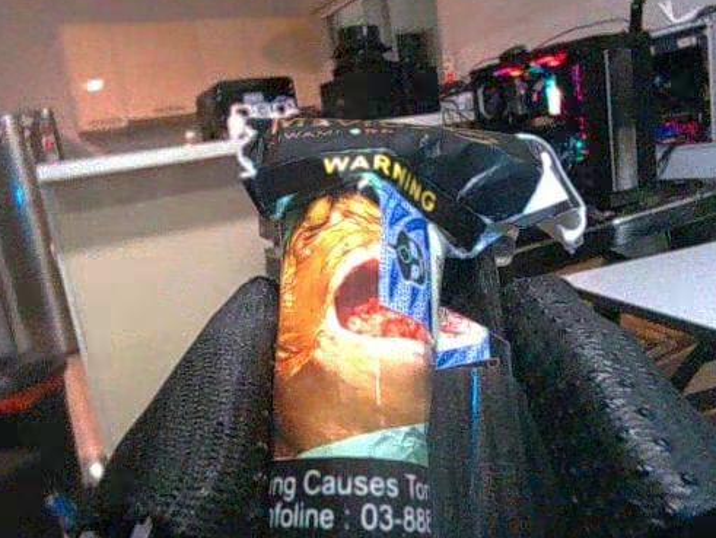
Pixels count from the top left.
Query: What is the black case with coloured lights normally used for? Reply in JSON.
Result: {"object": "desktop computer", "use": "running programs, such as games or work software"}
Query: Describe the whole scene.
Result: Two black, textured gripper fingers hold a soft packet printed with a graphic health warning and a picture of an open mouth. Behind it is an indoor room with a pale counter or ledge, some dark equipment and a black computer case with coloured lights. A white surface is visible at the right.
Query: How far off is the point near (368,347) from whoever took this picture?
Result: 77 millimeters
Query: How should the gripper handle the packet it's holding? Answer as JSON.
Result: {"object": "soft packet", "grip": "gentle but secure", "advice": "avoid squeezing hard, as the flexible wrapping can crush or tear"}
